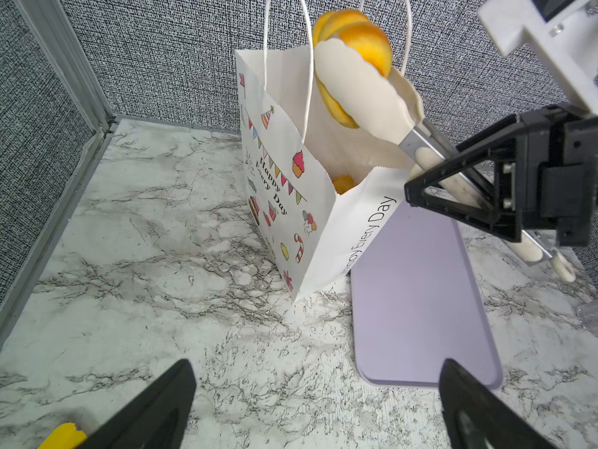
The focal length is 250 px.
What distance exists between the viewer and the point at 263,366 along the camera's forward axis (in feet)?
1.226

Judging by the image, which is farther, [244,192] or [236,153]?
[236,153]

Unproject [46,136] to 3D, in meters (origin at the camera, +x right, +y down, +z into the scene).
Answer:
(-0.456, -0.149, 0.488)

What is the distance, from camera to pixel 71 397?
1.077ft

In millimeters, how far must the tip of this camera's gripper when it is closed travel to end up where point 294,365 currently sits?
323

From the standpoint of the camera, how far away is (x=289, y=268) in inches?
14.98

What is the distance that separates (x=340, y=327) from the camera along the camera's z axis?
0.417 metres

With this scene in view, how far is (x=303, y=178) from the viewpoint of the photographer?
248 millimetres

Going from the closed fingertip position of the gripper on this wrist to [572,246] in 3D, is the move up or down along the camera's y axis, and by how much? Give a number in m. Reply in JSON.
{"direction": "up", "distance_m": 0.042}

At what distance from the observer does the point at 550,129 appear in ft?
0.411

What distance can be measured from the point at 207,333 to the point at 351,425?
246mm

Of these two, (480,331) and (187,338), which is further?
(480,331)

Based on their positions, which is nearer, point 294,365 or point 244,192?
point 294,365

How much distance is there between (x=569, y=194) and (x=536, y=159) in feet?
0.078

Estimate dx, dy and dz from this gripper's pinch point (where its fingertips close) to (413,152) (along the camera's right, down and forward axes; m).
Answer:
(0.076, -0.100, 0.082)

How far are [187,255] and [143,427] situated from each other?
40.1cm

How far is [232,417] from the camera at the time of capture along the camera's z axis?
0.338 meters

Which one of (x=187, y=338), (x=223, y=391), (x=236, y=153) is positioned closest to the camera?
(x=223, y=391)

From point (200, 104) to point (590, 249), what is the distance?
1.042 meters

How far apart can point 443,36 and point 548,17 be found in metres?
0.462

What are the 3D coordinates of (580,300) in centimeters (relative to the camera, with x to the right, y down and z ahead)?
(63.6, 15.9, 52.1)

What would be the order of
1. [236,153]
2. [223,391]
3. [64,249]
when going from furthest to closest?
[236,153] > [64,249] > [223,391]

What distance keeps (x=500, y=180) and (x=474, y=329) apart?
1.367 feet

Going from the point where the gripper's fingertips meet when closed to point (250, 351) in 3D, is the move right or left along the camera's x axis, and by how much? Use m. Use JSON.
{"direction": "left", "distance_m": 0.078}

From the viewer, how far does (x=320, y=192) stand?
230 millimetres

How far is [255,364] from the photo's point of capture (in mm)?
374

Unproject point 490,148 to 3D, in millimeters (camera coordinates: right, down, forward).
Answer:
(114, -42, 143)
